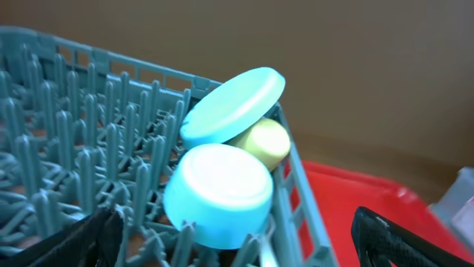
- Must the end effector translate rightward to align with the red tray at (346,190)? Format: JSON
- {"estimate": true}
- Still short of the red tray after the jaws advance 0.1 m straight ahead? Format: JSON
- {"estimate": true}
